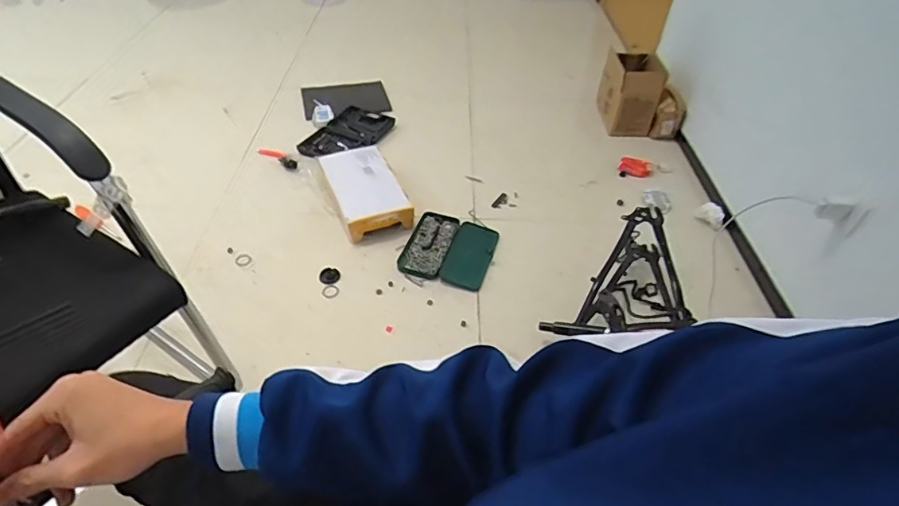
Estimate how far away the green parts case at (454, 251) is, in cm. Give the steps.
Opposite edges: (406, 242), (490, 263)
Actual size ≈ 25.4 cm
Size in pixels = √((490 − 406)² + (263 − 242)²) = 87 px
Focal length ≈ 510 px
Distance from the camera = focal length × actual size ÷ size in pixels = 510 × 25.4 ÷ 87 = 148.9 cm
